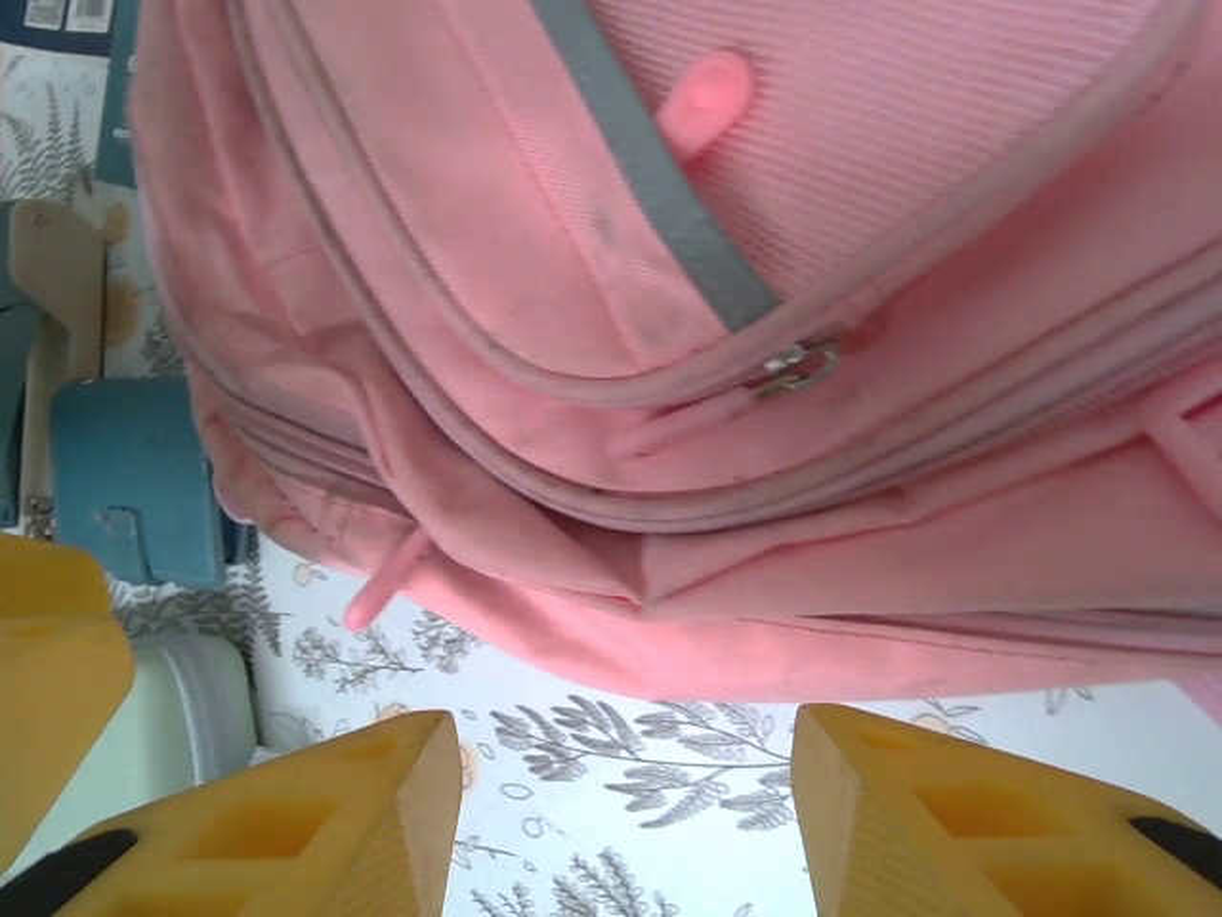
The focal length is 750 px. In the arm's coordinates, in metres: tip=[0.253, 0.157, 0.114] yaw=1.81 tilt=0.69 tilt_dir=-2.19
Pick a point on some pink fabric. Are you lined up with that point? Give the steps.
Pink fabric: pixel (995, 545)
Going straight down, the gripper lands at: (771, 653)
Gap right in the picture ≈ 0.042 m
Gap up in the picture ≈ 0.023 m
Picture right, in the arm's axes = (cos(yaw), sin(yaw)) = (cos(1.81), sin(1.81)) = (-0.237, 0.972)
Picture up, in the arm's axes = (-sin(yaw), cos(yaw)) = (-0.972, -0.237)
Move = gap right × picture right + gap up × picture up = 0.042 × (-0.237, 0.972) + 0.023 × (-0.972, -0.237) = (-0.032, 0.035) m
Target = tip + move = (0.253, 0.157) + (-0.032, 0.035) = (0.221, 0.192) m
Distance to move = √((-0.032)² + 0.035²) = 0.047 m
Lined up (within 0.02 m)? 0.047 ≥ 0.02, so no
